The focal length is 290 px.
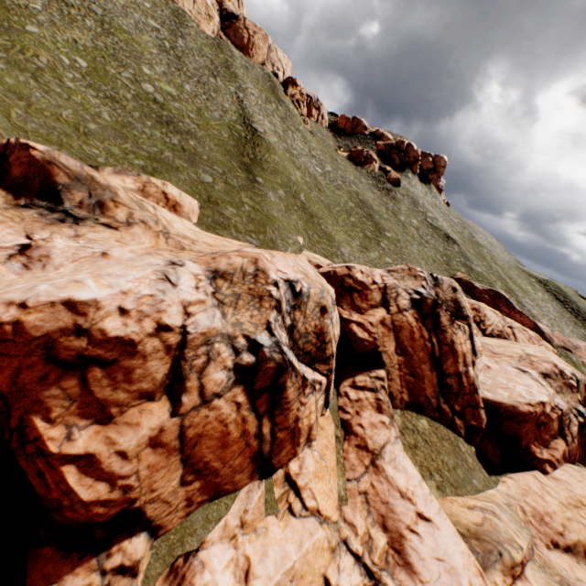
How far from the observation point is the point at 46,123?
20.1m

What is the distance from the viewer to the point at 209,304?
454 inches

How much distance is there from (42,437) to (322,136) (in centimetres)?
6332

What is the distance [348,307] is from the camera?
21469 millimetres

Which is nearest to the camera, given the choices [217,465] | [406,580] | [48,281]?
[48,281]

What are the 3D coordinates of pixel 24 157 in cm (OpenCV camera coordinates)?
(-1341, -674, 1462)

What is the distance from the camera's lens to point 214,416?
10516 mm

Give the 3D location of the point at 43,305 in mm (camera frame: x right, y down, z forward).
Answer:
(-6686, 331, 7852)

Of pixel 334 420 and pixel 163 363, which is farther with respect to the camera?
pixel 334 420

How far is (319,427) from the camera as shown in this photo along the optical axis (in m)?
16.0

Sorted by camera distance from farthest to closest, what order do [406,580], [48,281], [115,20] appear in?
[115,20] → [406,580] → [48,281]

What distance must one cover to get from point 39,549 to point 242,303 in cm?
960

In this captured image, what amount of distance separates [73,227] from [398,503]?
2058cm

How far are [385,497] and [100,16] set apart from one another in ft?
162

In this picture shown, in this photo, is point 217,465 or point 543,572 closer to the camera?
point 217,465

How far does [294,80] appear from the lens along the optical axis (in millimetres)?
60469

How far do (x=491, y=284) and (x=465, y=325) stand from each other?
3505cm

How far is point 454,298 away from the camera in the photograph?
2523 centimetres

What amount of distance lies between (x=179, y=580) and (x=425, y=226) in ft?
189

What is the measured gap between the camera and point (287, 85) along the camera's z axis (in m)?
60.3

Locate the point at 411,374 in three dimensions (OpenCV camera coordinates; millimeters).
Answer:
(8555, 5847, 21141)

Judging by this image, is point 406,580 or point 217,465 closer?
point 217,465

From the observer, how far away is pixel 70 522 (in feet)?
28.8
